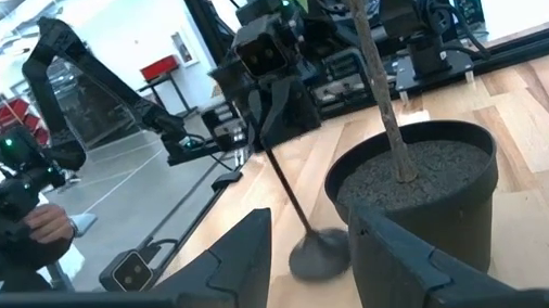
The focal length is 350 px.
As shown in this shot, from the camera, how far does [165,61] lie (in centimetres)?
412.4

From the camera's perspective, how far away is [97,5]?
381.7 cm

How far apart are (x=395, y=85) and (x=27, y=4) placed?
405.0 centimetres

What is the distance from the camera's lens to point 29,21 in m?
3.47

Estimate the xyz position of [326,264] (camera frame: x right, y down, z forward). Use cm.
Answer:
(4.9, 10.5, 33.2)

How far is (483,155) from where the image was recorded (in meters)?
0.24

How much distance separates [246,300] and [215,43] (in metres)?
0.69

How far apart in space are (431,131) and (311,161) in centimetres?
28.9

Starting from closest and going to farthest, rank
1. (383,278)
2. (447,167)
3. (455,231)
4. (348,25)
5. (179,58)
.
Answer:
1. (383,278)
2. (455,231)
3. (447,167)
4. (348,25)
5. (179,58)

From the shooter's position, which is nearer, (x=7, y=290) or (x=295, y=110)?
(x=295, y=110)

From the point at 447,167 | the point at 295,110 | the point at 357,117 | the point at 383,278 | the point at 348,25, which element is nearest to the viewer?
the point at 383,278

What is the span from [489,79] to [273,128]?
1.426 feet

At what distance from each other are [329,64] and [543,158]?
0.23 meters

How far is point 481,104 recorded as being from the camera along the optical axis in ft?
1.61

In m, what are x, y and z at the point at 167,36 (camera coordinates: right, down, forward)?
(-1.225, -1.351, 4.066)

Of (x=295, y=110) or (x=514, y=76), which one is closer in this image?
(x=295, y=110)

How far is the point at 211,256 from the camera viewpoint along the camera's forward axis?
7.0 cm

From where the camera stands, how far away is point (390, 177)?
272mm

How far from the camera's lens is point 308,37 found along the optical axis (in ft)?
1.39

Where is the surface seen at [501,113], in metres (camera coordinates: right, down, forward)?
(0.294, -0.053, 0.447)

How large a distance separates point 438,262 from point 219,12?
2.354 ft

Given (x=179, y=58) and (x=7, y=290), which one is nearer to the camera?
(x=7, y=290)

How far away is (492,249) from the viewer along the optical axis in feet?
0.90
